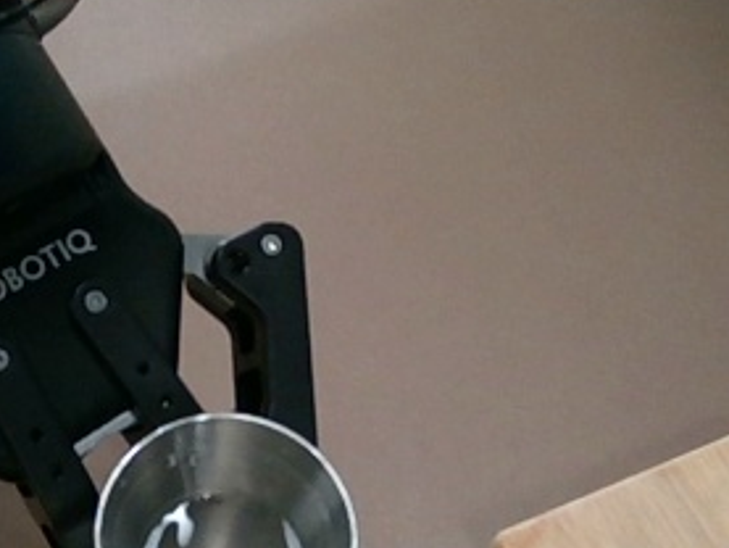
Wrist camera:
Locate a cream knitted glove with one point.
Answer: Cream knitted glove not found
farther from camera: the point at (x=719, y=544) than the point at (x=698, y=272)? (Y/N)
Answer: N
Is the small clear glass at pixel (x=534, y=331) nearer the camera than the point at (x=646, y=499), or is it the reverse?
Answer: No small clear glass in view
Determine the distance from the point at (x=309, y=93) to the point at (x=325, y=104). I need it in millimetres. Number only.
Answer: 11
